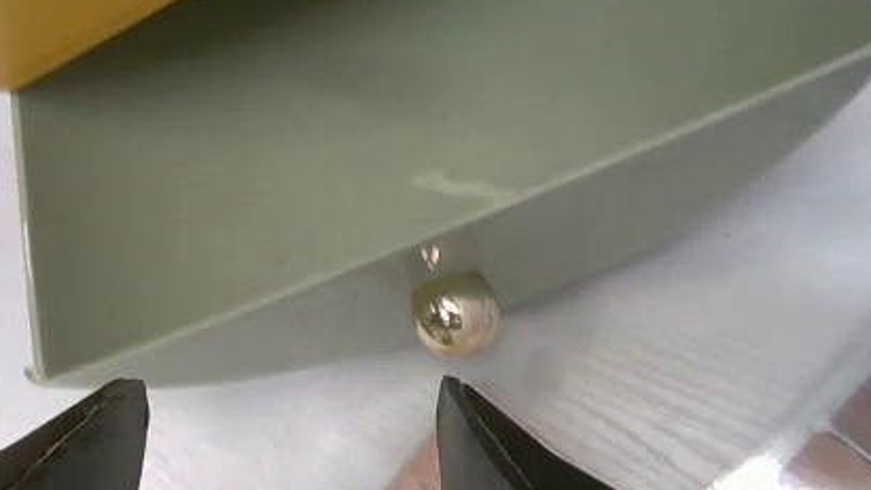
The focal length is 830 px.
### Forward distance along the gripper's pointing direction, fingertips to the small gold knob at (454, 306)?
2.0in

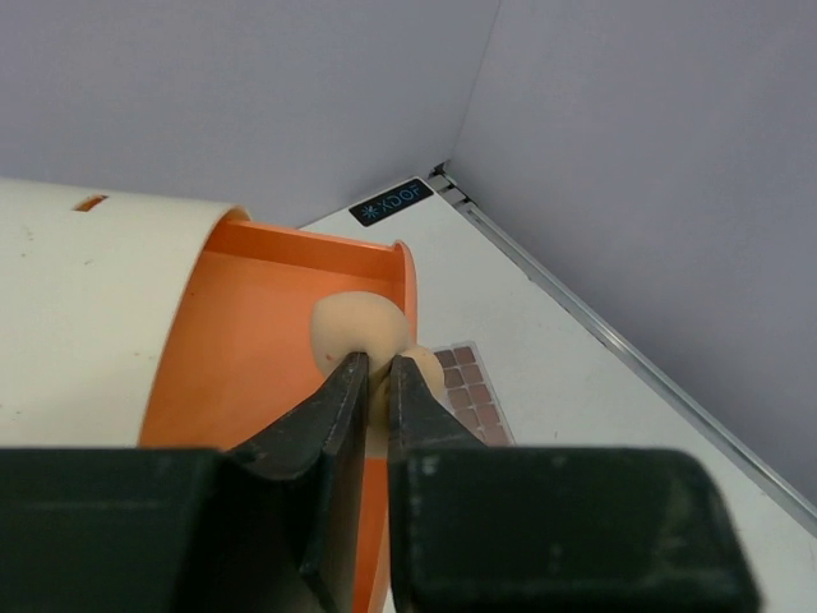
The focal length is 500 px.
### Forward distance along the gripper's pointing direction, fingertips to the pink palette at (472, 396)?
6.0in

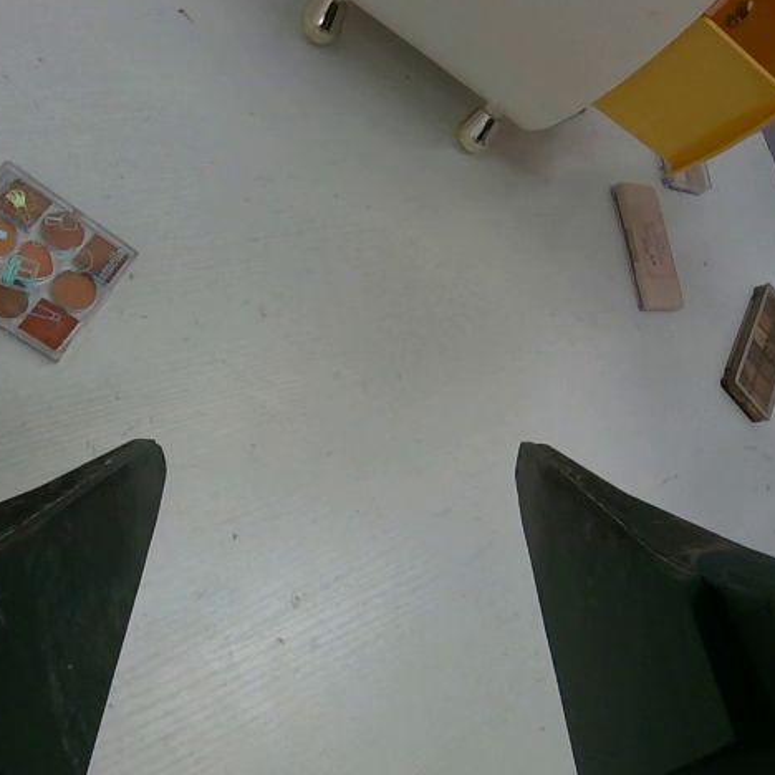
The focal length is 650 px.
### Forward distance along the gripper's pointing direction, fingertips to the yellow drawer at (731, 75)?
9.7in

